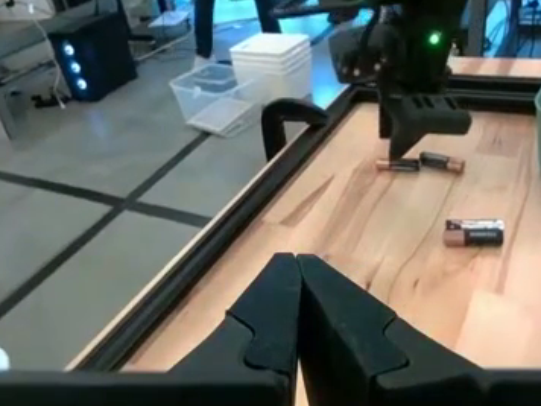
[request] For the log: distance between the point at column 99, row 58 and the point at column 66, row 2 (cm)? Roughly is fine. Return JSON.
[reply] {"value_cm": 65}
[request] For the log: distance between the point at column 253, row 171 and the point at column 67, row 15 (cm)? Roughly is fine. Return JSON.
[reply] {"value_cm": 203}
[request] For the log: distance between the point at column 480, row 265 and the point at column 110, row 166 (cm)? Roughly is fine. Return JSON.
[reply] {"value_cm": 236}
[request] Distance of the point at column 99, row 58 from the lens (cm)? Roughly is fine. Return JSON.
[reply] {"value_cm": 329}
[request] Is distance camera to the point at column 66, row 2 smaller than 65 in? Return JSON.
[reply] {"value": false}
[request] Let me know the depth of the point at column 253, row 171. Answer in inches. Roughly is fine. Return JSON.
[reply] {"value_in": 89}
